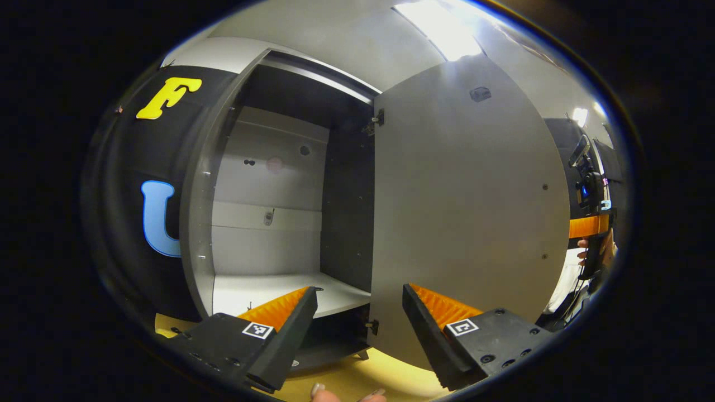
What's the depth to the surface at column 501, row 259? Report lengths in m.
Approximately 0.187 m.
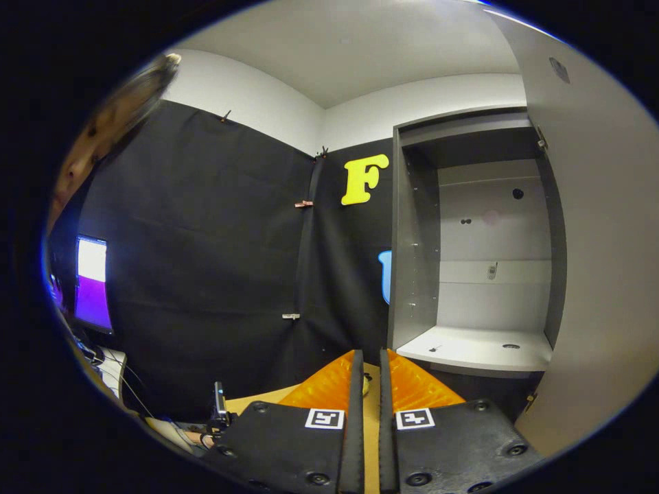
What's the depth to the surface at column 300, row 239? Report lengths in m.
Approximately 1.183 m.
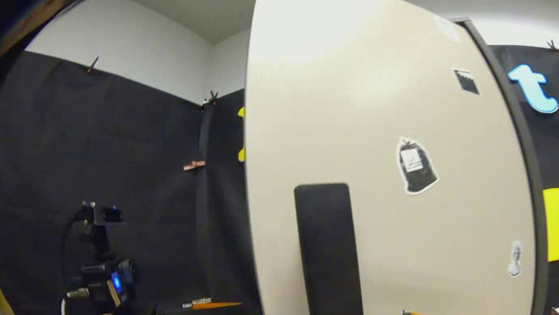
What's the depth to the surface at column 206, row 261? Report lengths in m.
Approximately 1.005 m.
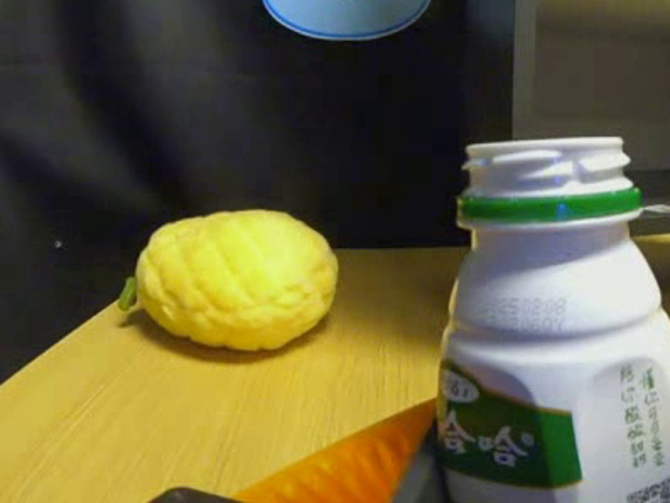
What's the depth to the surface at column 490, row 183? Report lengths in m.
Approximately 0.099 m.
